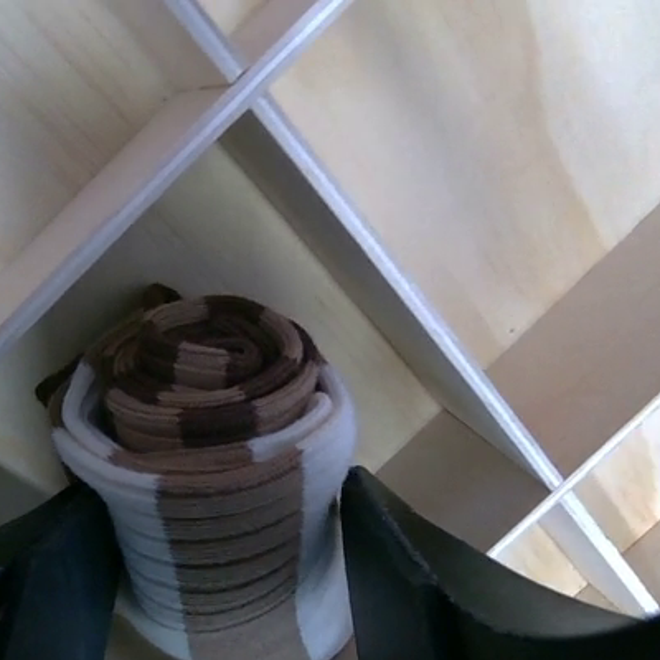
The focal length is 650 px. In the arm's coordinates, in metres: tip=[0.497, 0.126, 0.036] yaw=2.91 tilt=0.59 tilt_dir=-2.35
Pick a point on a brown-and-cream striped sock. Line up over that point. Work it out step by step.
Brown-and-cream striped sock: at (212, 477)
Going straight down, the gripper lands at: (234, 476)
Error right in the image ≈ -0.013 m
Error up in the image ≈ 0.020 m
Image right, in the arm's axes = (cos(yaw), sin(yaw)) = (cos(2.91), sin(2.91)) = (-0.973, 0.230)
Image up, in the arm's axes = (-sin(yaw), cos(yaw)) = (-0.230, -0.973)
Move = error right * image right + error up * image up = -0.013 * (-0.973, 0.230) + 0.020 * (-0.230, -0.973) = (0.008, -0.022) m
Goal = tip + move = (0.497, 0.126) + (0.008, -0.022) = (0.505, 0.104) m
Distance to move = sqrt(0.008^2 + (-0.022)^2) = 0.023 m
Lined up to begin with (within 0.02 m)? 0.023 >= 0.02, so no
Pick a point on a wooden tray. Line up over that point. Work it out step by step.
Wooden tray: at (278, 147)
Going straight down, the gripper lands at: (234, 476)
Error right in the image ≈ 0.000 m
Error up in the image ≈ 0.071 m
Image right, in the arm's axes = (cos(yaw), sin(yaw)) = (cos(2.91), sin(2.91)) = (-0.973, 0.230)
Image up, in the arm's axes = (-sin(yaw), cos(yaw)) = (-0.230, -0.973)
Move = error right * image right + error up * image up = 0.000 * (-0.973, 0.230) + 0.071 * (-0.230, -0.973) = (-0.016, -0.069) m
Goal = tip + move = (0.497, 0.126) + (-0.016, -0.069) = (0.481, 0.057) m
Distance to move = sqrt((-0.016)^2 + (-0.069)^2) = 0.071 m
Lined up to begin with (within 0.02 m)? 0.071 >= 0.02, so no
